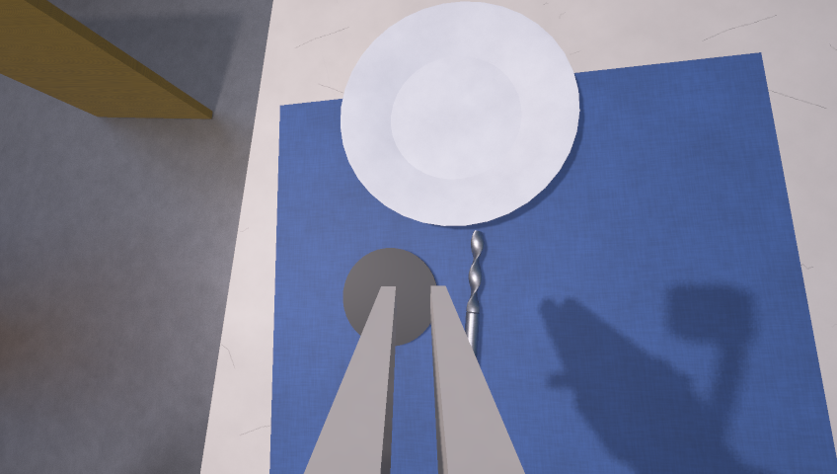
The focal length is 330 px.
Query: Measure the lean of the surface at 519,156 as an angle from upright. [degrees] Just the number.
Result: 70
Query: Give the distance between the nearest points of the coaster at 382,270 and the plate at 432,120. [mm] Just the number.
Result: 31
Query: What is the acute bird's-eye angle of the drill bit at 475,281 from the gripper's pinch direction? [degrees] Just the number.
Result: 85
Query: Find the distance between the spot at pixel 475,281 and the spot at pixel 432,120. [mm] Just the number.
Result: 157
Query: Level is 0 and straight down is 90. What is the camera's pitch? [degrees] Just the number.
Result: 79
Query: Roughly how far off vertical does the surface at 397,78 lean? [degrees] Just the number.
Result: 70
